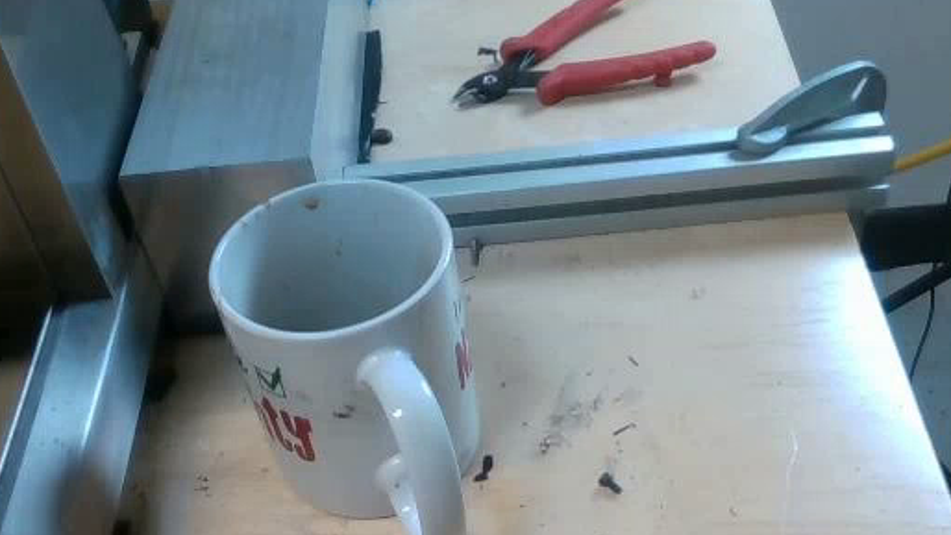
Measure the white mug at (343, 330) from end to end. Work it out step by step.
Physical span ≈ 12.3 cm
Opposite edges: (315, 183), (378, 514)
Span in pixels = √((378 - 315)² + (514 - 183)²) = 337 px
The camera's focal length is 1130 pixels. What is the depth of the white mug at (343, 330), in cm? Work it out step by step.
Distance = focal length · physical span / span in pixels = 1130 · 12.3 / 337 = 41.2 cm
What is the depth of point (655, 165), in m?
0.499
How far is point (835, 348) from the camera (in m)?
0.456
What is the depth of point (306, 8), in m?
0.524
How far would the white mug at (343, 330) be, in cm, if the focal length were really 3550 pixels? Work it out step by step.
Distance = focal length · physical span / span in pixels = 3550 · 12.3 / 337 = 129.6 cm
